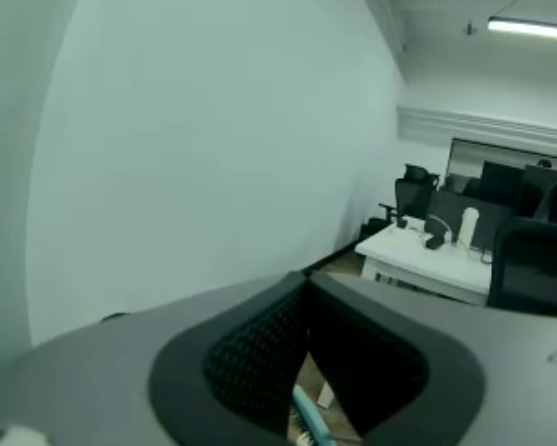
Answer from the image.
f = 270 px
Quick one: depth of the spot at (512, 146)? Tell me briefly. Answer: I'd estimate 304 cm.
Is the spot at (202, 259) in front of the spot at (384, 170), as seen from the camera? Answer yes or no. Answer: yes
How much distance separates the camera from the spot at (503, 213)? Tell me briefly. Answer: It's roughly 108 cm from the lens.
